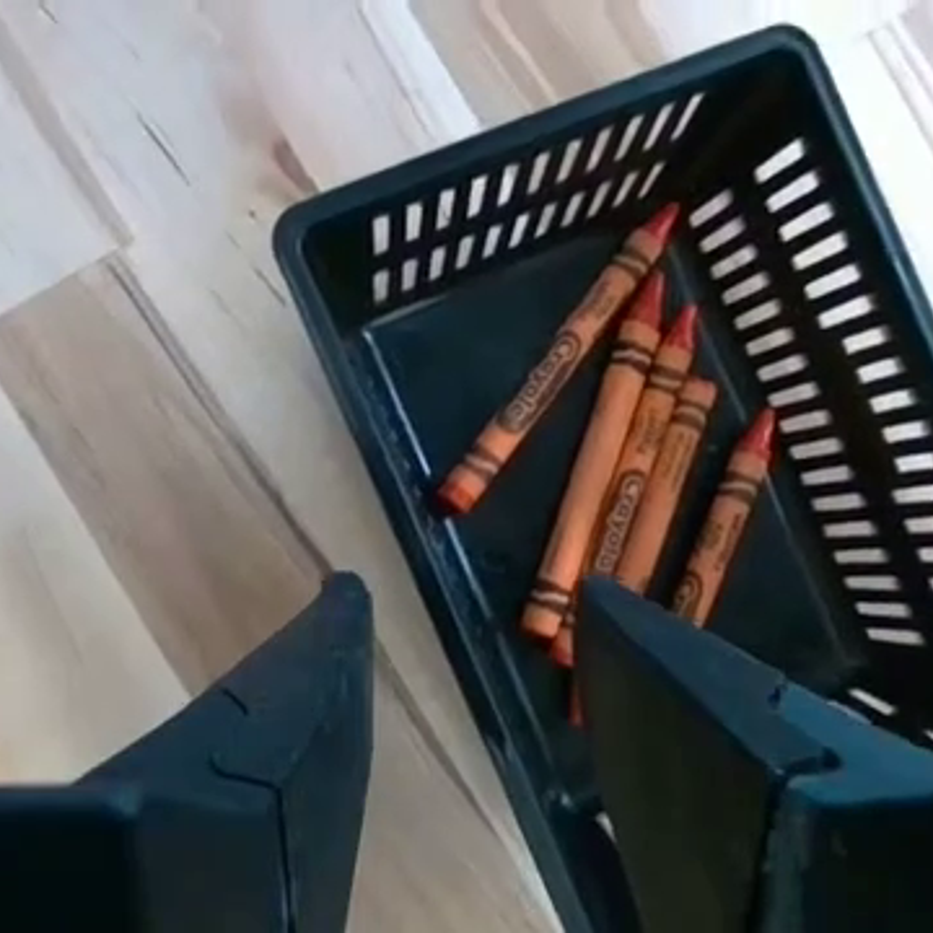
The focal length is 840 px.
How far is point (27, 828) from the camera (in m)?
0.034
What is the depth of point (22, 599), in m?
0.193
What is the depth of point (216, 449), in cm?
19.9
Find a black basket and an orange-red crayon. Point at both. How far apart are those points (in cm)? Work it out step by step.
Black basket: pixel (890, 599), depth ≈ 19.4 cm
Orange-red crayon: pixel (514, 418), depth ≈ 19.7 cm
Offset in the image plane ≈ 9.6 cm
Depth offset = 19.7 - 19.4 = 0.3 cm
Straight-line distance = sqrt(offset in the image plane^2 + depth offset^2) = sqrt(9.6^2 + 0.3^2) = 9.6 cm
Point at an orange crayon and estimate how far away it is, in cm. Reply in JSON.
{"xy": [641, 327], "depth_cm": 20.1}
